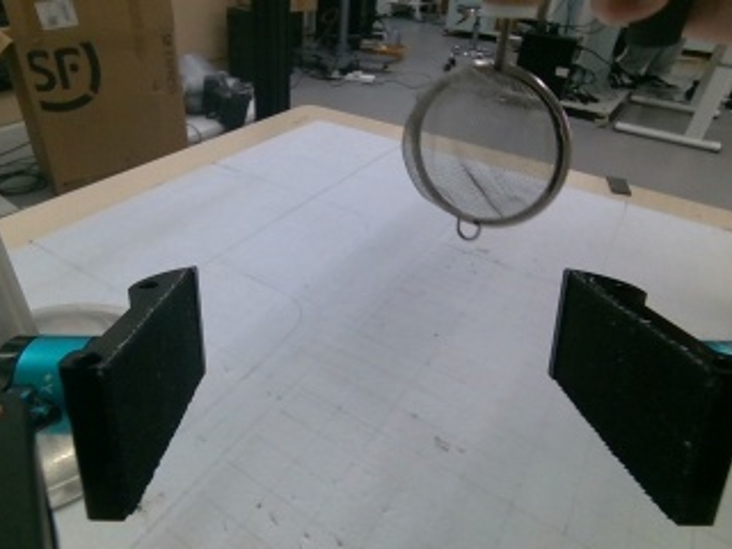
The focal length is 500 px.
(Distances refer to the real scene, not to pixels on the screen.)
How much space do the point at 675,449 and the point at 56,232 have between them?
0.43 meters

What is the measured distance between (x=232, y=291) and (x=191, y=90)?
2322 mm

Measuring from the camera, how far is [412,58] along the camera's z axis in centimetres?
399.6

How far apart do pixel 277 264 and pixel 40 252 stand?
18.2cm

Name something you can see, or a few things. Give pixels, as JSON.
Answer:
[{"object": "strainer", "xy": [486, 142]}]

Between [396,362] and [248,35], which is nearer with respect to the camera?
[396,362]

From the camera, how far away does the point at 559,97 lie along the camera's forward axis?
300.1 cm

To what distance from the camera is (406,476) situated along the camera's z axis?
0.24 m

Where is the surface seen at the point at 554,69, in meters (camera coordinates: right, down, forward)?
(1.079, -1.178, 2.931)

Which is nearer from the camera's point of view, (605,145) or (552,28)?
(605,145)

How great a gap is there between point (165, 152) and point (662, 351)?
6.838ft

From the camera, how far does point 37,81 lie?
4.935 feet

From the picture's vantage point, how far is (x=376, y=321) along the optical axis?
33.3cm

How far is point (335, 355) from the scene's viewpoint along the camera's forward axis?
0.994ft

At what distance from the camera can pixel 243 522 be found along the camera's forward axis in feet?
0.70

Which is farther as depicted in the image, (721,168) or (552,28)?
(552,28)

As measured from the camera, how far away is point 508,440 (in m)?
0.27

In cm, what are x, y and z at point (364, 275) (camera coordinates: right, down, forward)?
(-0.2, 0.1, 37.5)
